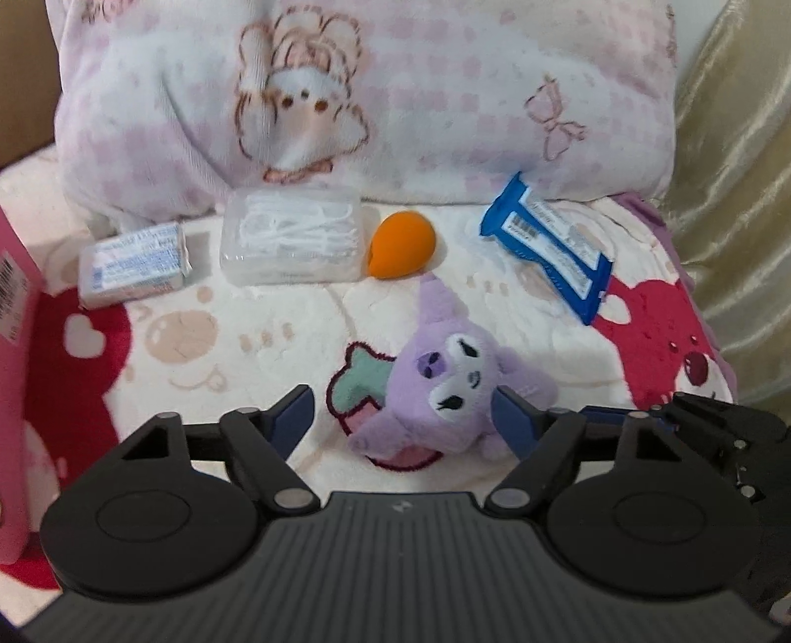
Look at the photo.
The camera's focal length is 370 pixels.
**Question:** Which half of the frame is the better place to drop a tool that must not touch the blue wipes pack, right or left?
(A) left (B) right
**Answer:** A

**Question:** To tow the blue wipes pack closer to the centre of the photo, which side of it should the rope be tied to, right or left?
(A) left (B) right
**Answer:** A

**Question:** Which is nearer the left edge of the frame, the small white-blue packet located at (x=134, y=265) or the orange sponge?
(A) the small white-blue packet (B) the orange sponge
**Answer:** A

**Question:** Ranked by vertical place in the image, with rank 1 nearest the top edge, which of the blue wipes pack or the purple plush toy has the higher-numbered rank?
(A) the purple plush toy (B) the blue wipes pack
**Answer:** A

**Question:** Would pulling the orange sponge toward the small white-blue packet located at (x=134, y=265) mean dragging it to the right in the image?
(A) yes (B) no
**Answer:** B

